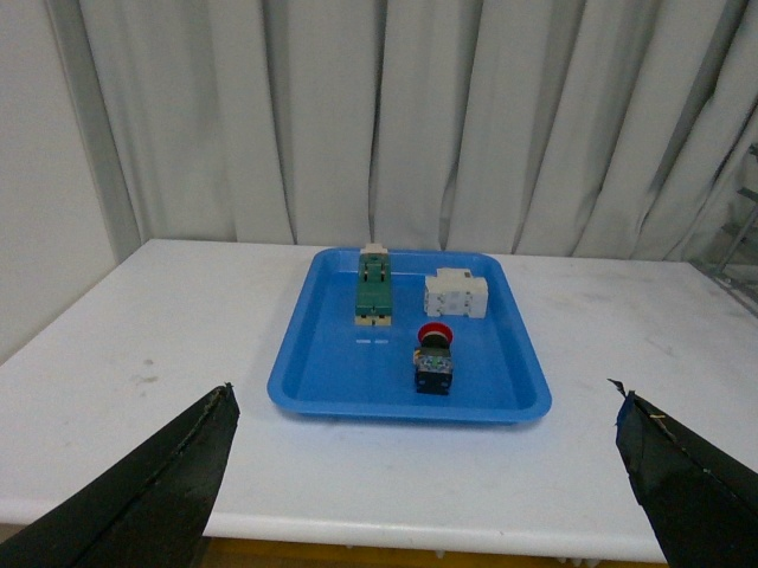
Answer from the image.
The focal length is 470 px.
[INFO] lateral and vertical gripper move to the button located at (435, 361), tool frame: right: 0.05 meters and down: 0.22 meters
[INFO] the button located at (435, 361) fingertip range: 0.37 meters
